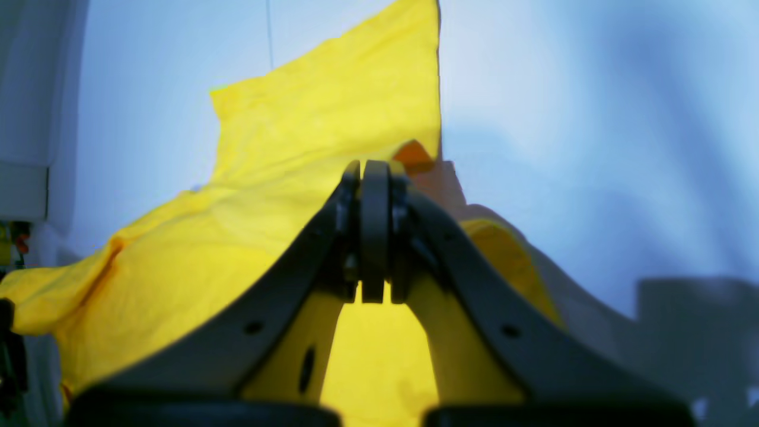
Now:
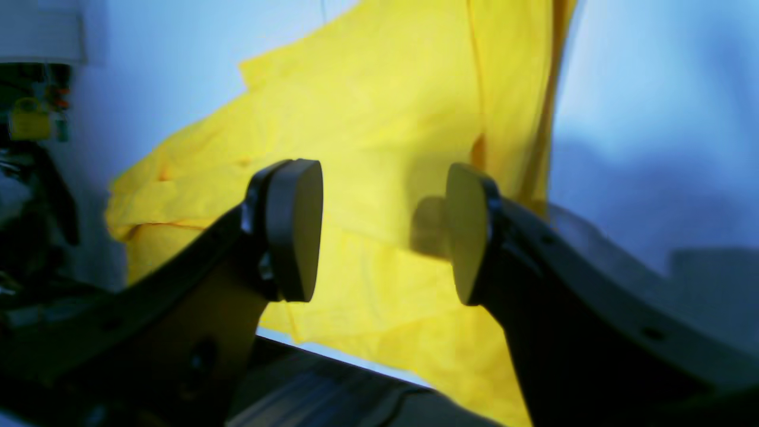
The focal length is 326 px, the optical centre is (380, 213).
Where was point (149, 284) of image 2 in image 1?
on the gripper
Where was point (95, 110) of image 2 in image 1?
hidden
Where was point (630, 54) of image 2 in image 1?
out of view
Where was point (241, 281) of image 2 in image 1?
on the gripper
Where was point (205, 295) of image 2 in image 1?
on the gripper
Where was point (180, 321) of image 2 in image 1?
on the gripper
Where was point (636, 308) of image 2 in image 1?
on the gripper
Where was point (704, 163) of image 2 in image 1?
out of view
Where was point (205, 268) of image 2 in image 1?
on the gripper
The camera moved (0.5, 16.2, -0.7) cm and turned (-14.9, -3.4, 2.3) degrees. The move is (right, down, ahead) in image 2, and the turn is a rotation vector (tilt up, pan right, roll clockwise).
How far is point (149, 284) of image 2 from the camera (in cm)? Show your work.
In image 1: it moves with the camera, so can't triangulate
Estimated depth ≈ 6.5 cm
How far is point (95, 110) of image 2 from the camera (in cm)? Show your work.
In image 1: hidden, so can't triangulate
Estimated depth ≈ 61.2 cm
